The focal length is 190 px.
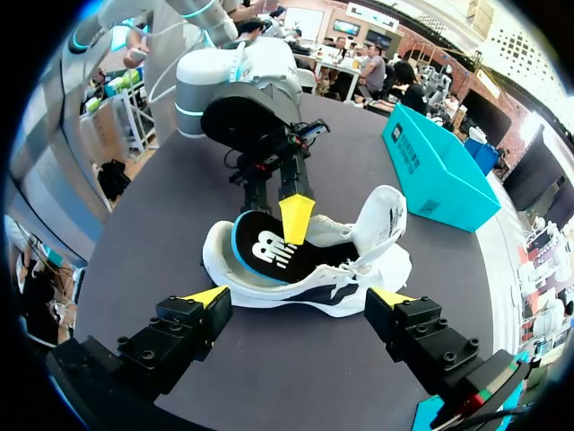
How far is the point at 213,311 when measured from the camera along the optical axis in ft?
0.252

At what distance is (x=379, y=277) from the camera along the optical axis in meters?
0.200

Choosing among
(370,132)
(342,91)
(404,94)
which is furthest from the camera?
(342,91)

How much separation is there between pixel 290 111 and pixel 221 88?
81 millimetres

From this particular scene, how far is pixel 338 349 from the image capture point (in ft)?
0.706

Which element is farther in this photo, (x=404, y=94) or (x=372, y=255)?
(x=404, y=94)

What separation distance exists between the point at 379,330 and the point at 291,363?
177 millimetres

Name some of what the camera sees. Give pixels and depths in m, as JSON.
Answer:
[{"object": "shoe", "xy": [359, 260], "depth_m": 0.164}]

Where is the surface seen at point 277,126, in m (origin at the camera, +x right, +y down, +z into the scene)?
(-0.021, -0.092, 0.166)

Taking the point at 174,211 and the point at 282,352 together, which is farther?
the point at 174,211

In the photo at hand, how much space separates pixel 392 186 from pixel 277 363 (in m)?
0.442

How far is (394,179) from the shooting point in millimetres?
445

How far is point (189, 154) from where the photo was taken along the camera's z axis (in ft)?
1.210

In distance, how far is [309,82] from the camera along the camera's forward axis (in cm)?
107.5

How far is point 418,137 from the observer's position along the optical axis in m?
0.365

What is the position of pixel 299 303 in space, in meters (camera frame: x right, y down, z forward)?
(-0.001, 0.115, 0.245)

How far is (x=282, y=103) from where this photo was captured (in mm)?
177

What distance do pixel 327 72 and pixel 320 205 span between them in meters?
2.719
